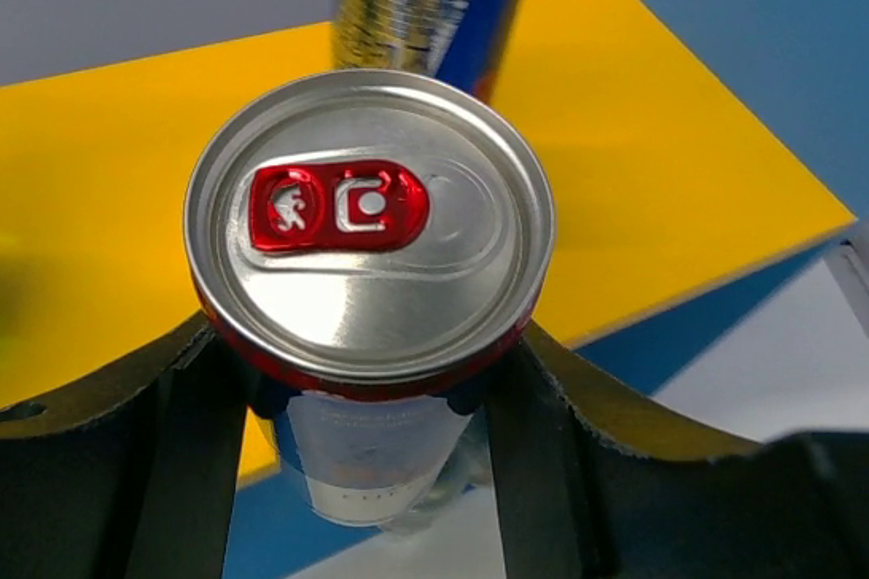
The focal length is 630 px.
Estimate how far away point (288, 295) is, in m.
0.099
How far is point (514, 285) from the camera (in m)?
0.101
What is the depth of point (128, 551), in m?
0.075
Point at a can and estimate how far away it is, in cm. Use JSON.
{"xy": [371, 210], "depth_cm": 10.4}
